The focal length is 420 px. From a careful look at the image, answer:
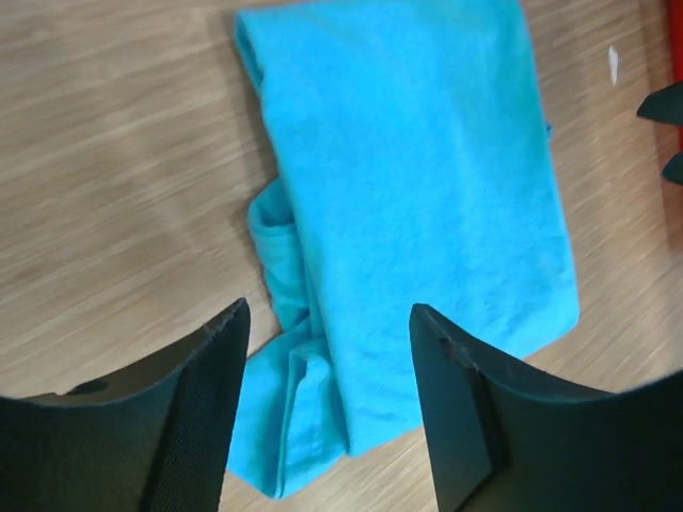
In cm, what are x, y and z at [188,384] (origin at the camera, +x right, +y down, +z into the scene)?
(-3.2, 2.6, 8.6)

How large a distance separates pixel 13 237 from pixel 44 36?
3.24 inches

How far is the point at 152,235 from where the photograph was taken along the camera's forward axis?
0.195 metres

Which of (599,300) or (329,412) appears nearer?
(329,412)

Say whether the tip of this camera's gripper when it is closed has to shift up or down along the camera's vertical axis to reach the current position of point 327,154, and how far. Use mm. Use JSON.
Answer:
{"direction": "up", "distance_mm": 69}

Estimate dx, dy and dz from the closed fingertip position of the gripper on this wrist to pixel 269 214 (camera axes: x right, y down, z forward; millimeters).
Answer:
(-34, -40, 64)

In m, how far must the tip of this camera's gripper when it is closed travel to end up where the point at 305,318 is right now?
0.081

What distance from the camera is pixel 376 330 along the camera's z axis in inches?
8.66

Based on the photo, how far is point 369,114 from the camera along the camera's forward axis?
21.4cm

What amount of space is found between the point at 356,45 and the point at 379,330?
0.146m

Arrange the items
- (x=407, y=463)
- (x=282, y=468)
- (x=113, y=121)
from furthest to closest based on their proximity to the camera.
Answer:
(x=407, y=463)
(x=282, y=468)
(x=113, y=121)

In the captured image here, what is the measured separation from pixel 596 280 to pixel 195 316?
0.332 metres

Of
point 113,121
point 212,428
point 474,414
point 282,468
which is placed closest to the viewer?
point 474,414

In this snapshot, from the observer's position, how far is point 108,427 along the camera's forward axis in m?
0.056

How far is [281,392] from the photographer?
0.228 m

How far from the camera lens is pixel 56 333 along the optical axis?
0.600ft

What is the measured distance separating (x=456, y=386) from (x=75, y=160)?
17.7 centimetres

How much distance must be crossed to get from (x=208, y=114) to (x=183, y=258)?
0.231 ft

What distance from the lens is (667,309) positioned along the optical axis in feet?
1.407

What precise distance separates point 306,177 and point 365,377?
10.6cm

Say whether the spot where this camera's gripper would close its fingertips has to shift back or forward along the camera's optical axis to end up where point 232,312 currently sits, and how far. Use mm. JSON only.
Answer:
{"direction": "back", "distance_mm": 18}

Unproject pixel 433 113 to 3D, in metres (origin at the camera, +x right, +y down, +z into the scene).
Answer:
(0.051, -0.080, 0.231)

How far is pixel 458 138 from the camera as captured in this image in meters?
0.238

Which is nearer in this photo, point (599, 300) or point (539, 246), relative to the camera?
point (539, 246)

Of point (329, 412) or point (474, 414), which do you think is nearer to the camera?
point (474, 414)

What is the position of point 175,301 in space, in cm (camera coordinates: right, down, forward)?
(-8.2, 2.1, 20.4)

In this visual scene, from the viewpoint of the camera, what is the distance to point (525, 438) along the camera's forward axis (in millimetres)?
62
